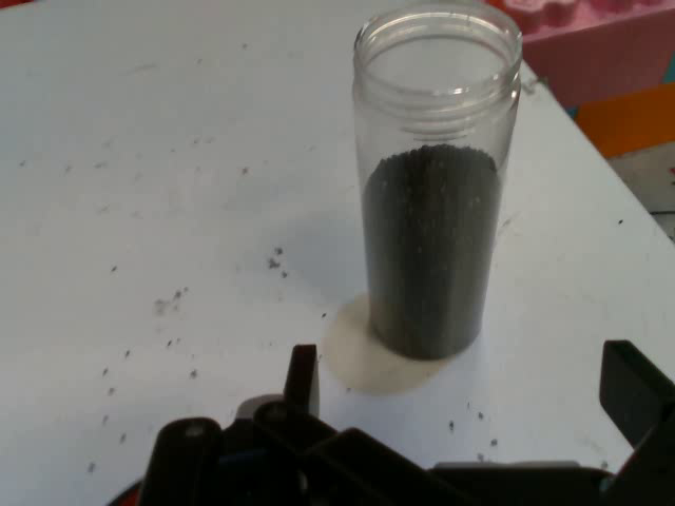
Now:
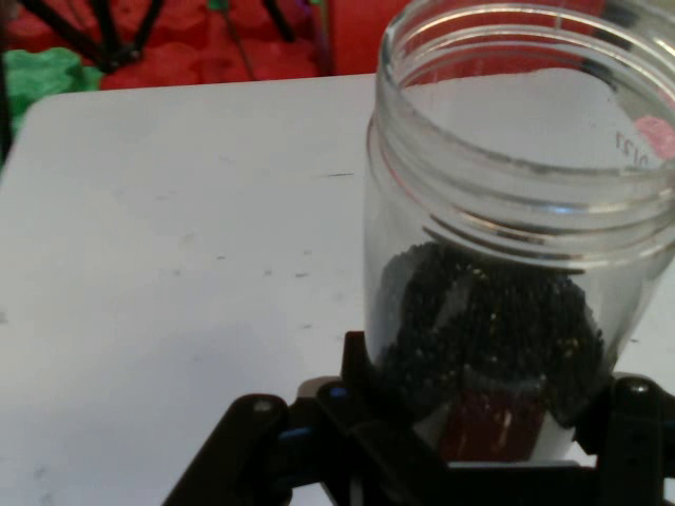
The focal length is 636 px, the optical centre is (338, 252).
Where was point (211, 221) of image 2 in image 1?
[10, 135]
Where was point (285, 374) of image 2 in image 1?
[81, 257]
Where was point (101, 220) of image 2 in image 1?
out of view
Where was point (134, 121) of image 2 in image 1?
out of view
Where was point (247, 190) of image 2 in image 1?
[46, 99]
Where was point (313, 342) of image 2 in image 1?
[110, 224]
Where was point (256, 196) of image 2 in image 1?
[56, 104]
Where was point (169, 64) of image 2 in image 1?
out of view
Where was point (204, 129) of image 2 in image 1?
[4, 51]
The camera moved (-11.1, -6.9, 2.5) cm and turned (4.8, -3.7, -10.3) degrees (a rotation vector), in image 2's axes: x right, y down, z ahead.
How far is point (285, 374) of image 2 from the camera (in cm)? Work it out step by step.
In image 1: (81, 257)
Lens distortion: small
Without the rotation = (81, 257) rotated by (-4.8, 3.7, 10.3) degrees = (126, 268)
Disparity in x = 126 - 285 = -159 px
Pixels from centre = 126 - 338 = -212 px
Depth = (focal length * move right - pixels from centre * move ahead) / disparity = (636 * (-11.1) - (-212) * 2.5) / (-159) = (-7059.6 - (-530)) / (-159) = -6529.6 / (-159) = 41.1 cm
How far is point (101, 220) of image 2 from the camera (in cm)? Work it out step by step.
In image 1: out of view, so can't triangulate
Depth: about 52.8 cm
